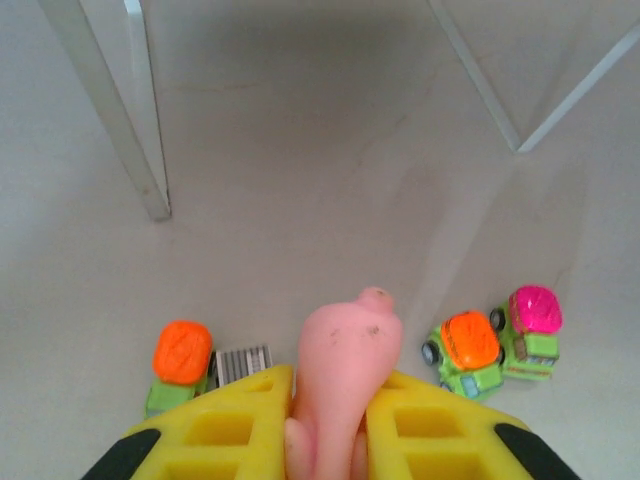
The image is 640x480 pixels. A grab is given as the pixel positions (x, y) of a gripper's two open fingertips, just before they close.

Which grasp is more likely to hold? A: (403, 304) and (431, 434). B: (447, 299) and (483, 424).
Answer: B

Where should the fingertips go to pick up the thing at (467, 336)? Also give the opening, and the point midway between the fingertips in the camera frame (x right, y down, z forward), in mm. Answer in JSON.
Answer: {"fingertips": [[440, 305], [467, 419]], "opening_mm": 65, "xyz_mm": [78, 71, 231]}

